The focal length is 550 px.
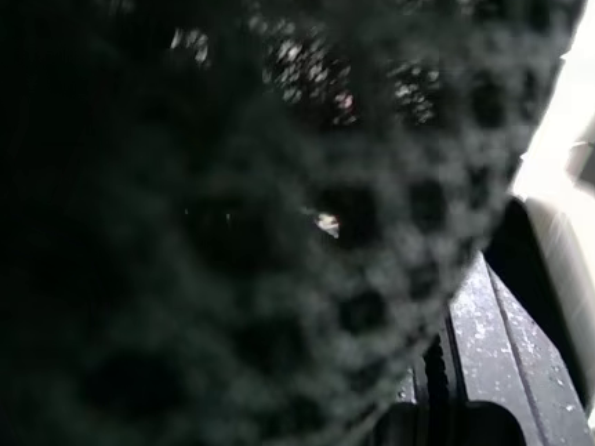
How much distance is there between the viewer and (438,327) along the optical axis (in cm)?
7.0

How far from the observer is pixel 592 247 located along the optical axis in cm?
8.3

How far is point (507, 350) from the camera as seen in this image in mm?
67

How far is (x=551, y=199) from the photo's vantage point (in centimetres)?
8.6

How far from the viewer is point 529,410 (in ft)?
0.199

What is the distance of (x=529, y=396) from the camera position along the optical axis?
62 millimetres

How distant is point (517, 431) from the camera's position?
0.061m

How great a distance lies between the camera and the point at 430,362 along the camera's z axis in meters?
0.069

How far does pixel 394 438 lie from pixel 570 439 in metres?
0.020

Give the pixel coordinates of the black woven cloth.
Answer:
[254, 177]

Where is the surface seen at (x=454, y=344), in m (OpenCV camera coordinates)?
(0.020, 0.015, 0.068)

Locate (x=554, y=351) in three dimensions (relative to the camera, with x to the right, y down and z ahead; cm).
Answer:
(4.1, 2.0, 8.3)
